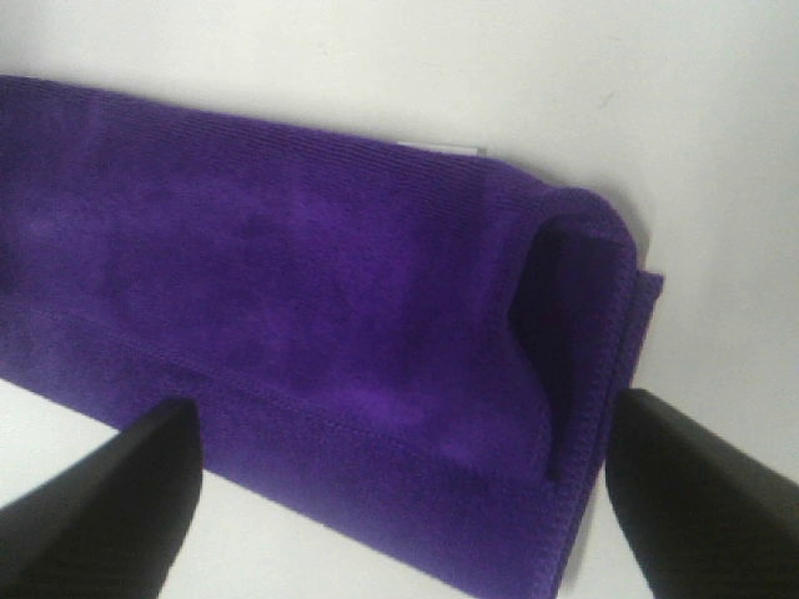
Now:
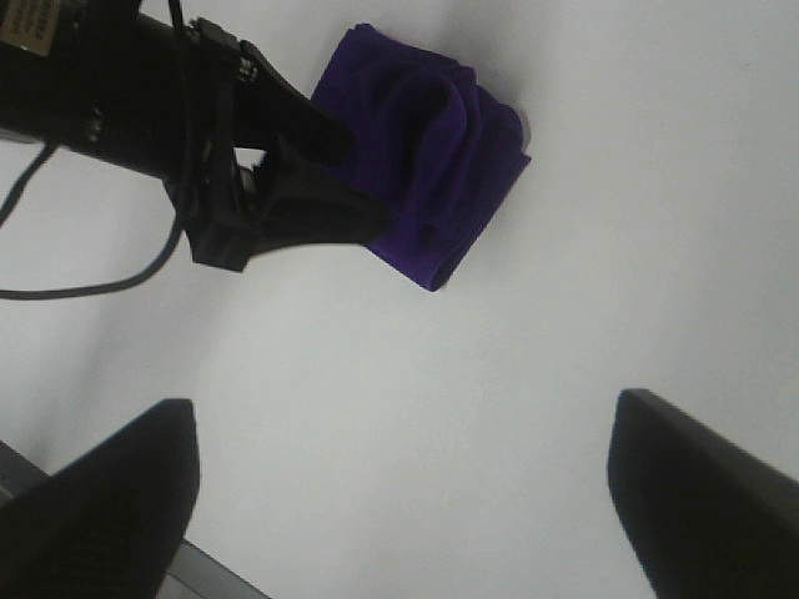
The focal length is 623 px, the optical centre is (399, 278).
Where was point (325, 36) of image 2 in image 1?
out of view
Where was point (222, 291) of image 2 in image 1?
out of view
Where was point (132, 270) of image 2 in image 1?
out of view
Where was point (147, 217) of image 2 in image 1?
out of view
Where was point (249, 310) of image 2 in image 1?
out of view
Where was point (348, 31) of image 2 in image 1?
out of view
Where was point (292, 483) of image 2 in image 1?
out of view
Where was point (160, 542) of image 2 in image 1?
on the gripper
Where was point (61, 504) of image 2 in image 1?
on the gripper
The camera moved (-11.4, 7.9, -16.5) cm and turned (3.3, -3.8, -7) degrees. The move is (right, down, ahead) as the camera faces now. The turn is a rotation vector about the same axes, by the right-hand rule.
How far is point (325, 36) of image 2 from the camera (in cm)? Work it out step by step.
Same point in image 1: out of view, so can't triangulate
Depth ≈ 43.3 cm
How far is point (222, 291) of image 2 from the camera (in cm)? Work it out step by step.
Same point in image 1: out of view, so can't triangulate
Depth ≈ 46.9 cm
